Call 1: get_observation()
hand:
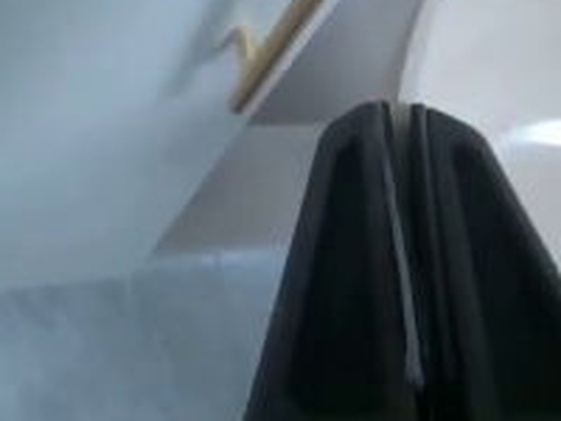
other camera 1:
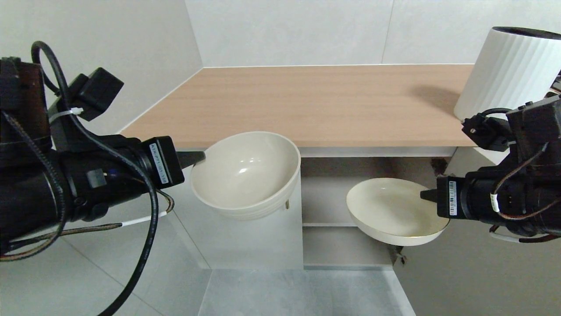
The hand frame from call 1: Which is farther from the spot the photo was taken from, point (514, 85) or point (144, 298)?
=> point (144, 298)
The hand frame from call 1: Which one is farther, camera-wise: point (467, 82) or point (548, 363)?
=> point (467, 82)
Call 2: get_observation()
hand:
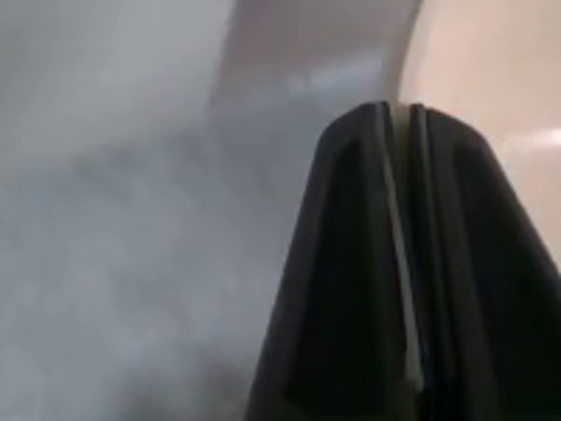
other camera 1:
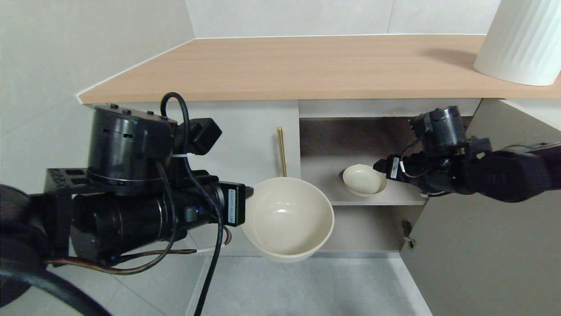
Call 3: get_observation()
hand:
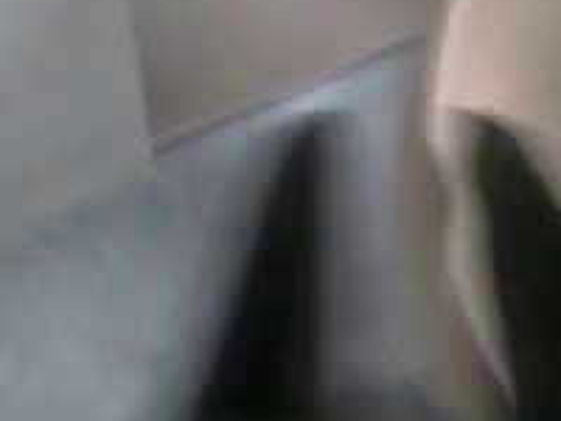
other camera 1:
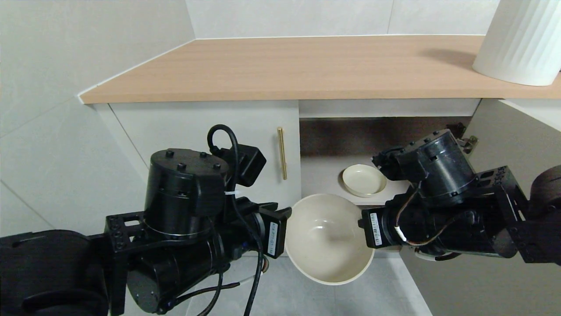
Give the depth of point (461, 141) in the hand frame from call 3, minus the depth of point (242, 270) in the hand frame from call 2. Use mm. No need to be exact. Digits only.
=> -649
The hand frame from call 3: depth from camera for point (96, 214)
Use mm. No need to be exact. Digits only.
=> 749
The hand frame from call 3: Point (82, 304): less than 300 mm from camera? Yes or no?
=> No.
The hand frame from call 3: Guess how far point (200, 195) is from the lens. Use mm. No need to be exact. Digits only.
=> 762
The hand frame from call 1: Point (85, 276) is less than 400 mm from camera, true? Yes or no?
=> No.
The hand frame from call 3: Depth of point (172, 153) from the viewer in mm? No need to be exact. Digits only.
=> 767
